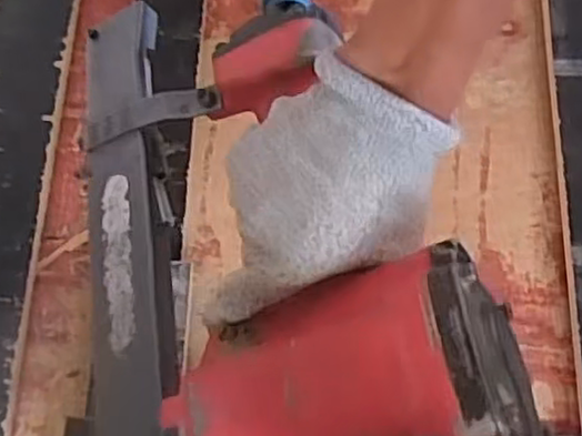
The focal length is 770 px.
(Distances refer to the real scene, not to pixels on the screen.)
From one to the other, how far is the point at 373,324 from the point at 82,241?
36.0 cm

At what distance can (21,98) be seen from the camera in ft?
2.107

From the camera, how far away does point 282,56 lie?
0.409m

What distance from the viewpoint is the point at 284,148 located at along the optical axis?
0.357 meters

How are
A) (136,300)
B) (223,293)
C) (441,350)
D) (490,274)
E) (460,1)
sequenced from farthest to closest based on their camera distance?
(490,274) > (136,300) > (223,293) > (460,1) > (441,350)

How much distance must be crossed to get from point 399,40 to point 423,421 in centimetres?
16.3

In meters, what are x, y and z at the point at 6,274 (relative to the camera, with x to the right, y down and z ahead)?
(-0.224, 0.044, 0.602)

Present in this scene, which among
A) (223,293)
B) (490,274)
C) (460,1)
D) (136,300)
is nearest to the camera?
(460,1)

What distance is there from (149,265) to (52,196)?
0.235m

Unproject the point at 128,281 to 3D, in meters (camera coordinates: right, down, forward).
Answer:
(-0.089, 0.035, 0.420)

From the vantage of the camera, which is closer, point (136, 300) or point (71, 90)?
point (136, 300)

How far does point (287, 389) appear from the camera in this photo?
32.9cm

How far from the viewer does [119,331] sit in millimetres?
408

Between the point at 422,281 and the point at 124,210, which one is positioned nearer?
the point at 422,281

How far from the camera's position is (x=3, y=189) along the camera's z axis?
2.044 ft

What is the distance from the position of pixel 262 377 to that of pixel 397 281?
73mm

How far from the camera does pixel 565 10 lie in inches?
26.01

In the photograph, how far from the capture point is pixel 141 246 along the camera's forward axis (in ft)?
1.413

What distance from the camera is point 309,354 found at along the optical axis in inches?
13.06

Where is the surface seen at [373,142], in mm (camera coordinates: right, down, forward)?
(37, -34, 348)

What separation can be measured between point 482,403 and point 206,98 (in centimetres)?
24.0

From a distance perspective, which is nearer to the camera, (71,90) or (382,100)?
(382,100)

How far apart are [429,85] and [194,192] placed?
1.070 ft
